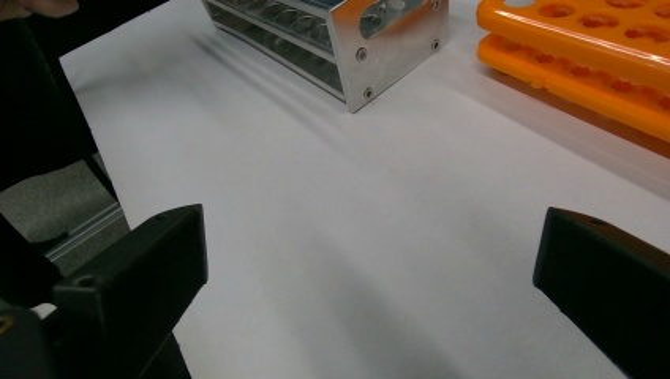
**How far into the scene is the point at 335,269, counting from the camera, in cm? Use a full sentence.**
The range from the camera to the point at 335,269 is 17.7 cm.

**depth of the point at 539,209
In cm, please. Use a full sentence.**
From the viewpoint of this photo, the point at 539,209 is 17.0 cm away.

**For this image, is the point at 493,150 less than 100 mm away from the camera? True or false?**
false

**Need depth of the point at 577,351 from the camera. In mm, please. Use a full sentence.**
In camera coordinates, the point at 577,351 has a depth of 131 mm.

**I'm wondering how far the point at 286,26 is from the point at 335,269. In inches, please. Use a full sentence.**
The Euclidean distance from the point at 335,269 to the point at 286,26 measures 7.0 in.

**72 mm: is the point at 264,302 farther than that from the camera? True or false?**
true

